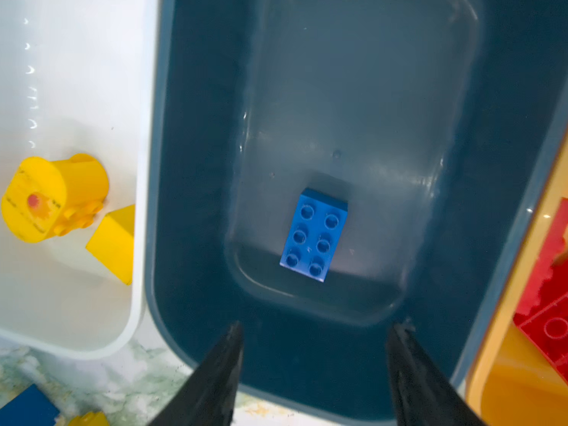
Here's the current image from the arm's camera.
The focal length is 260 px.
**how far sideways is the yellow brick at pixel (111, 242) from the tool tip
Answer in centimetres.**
13.3 left

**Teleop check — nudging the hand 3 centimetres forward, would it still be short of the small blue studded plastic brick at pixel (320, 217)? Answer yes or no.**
Yes.

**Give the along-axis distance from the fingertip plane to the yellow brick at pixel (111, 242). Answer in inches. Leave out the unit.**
3.1

